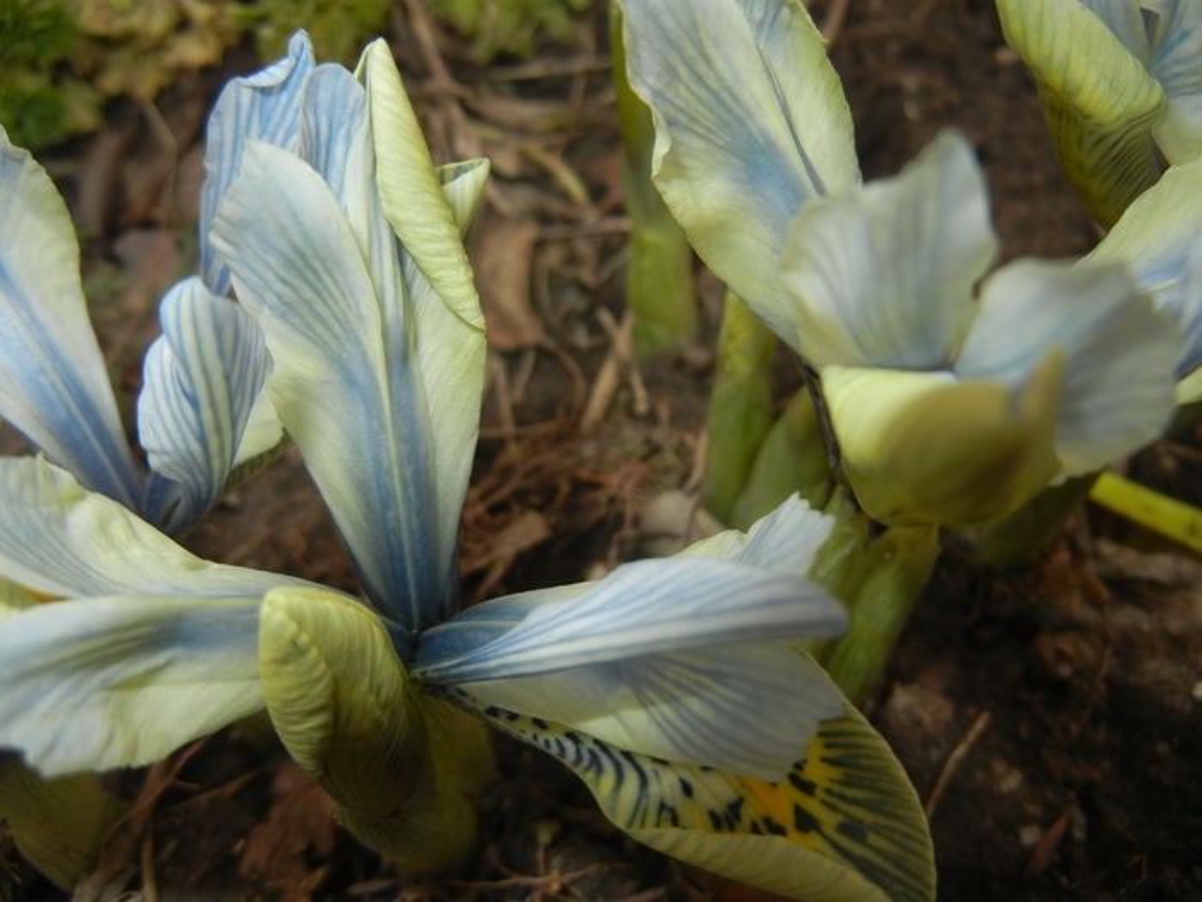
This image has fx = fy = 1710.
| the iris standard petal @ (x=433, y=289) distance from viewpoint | 13.9 cm |
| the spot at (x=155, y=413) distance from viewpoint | 13.6 cm |
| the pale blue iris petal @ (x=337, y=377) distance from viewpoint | 13.7 cm |
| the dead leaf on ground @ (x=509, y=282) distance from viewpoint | 21.0 cm |
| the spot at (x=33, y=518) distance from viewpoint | 12.4 cm |
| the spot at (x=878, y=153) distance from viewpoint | 22.3 cm |
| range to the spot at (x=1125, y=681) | 17.7 cm |
